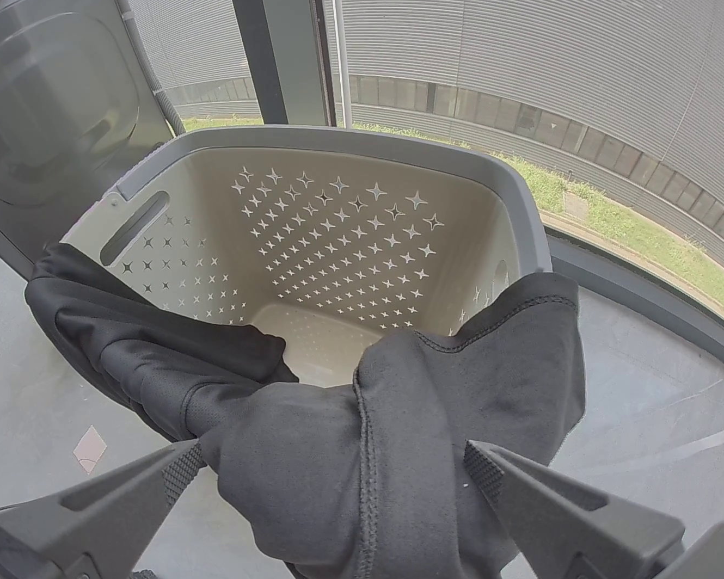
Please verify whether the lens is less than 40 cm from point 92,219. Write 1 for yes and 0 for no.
1
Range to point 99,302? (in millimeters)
175 mm.
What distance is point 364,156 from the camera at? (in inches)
8.8 in.
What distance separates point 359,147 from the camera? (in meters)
0.218 m.
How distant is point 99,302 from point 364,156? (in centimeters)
25.4 cm.
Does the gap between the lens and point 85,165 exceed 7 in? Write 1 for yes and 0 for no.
1
